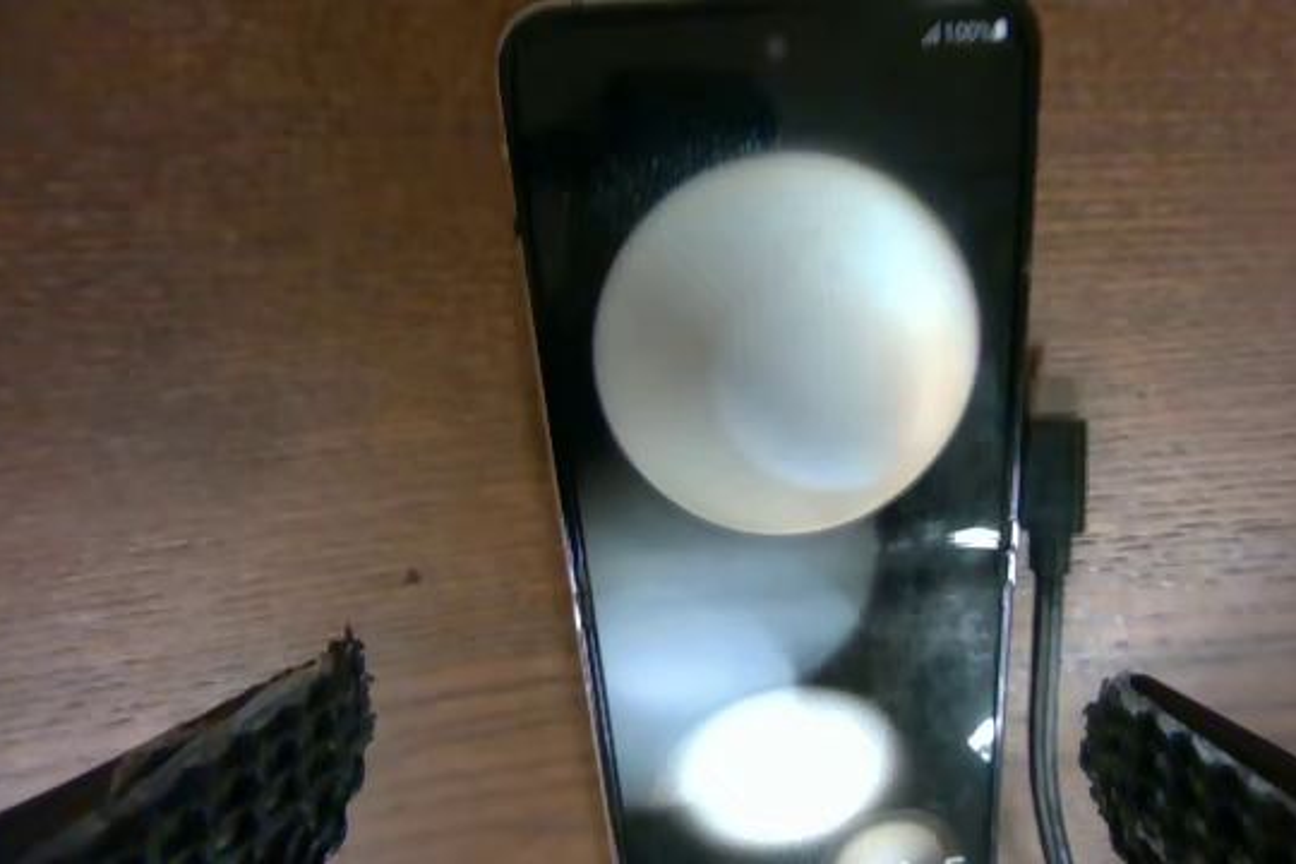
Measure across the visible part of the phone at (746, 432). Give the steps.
Physical size ~ 7.4 cm
Endpoints: (548, 432), (1018, 432)
Size in pixels = 1018 - 548 = 470 px
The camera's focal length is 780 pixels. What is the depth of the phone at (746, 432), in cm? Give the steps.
Distance from the camera = focal length * physical size / size in pixels = 780 * 7.4 / 470 = 12.3 cm
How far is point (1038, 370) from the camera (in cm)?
12.9
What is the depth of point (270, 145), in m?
0.108
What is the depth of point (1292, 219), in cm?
12.6
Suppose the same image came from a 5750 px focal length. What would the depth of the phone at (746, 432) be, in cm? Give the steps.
Distance from the camera = focal length * physical size / size in pixels = 5750 * 7.4 / 470 = 90.5 cm
